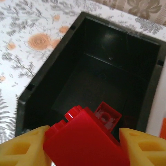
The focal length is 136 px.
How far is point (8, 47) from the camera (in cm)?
24.7
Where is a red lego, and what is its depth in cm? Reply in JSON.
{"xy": [88, 141], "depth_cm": 7.3}
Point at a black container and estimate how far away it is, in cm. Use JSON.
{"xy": [59, 65], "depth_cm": 16.3}
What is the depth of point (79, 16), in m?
0.176
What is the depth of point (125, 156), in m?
0.073
